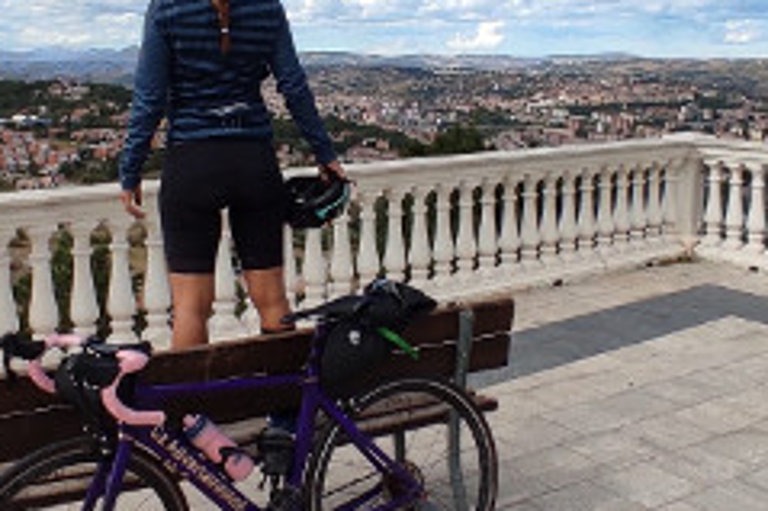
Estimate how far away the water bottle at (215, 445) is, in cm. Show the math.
Edges: (185, 416), (249, 478)
Real span ≈ 23.1 cm
Span in the image = √((249 - 185)² + (478 - 416)²) = 89 px
Focal length ≈ 950 px
Distance from the camera = focal length · real span / span in the image = 950 · 23.1 / 89 = 246.6 cm
